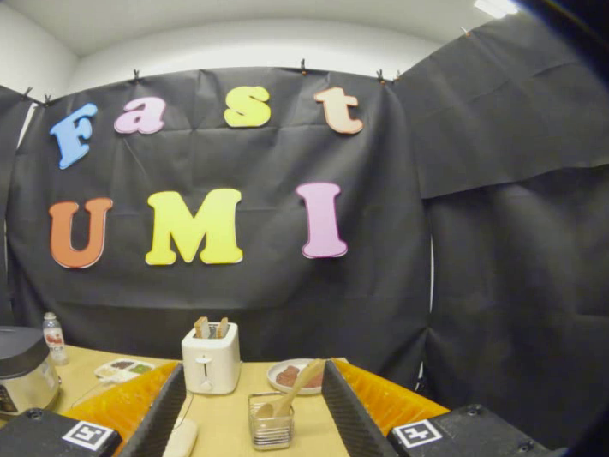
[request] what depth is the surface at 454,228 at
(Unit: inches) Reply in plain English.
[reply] In this image, the depth of the surface at 454,228 is roughly 35.3 inches.
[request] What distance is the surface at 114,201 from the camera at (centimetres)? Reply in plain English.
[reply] Seen from the camera, the surface at 114,201 lies at a depth of 85.1 centimetres.
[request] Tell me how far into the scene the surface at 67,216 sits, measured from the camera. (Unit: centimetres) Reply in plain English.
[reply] The camera sees the surface at 67,216 at a depth of 77.6 centimetres.
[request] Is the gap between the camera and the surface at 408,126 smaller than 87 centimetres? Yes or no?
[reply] No.
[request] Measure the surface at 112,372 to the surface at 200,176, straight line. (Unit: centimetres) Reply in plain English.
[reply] The segment joining the surface at 112,372 and the surface at 200,176 has a length of 81.7 centimetres.
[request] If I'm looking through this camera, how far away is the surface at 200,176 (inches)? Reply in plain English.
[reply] The depth of the surface at 200,176 is 37.8 inches.
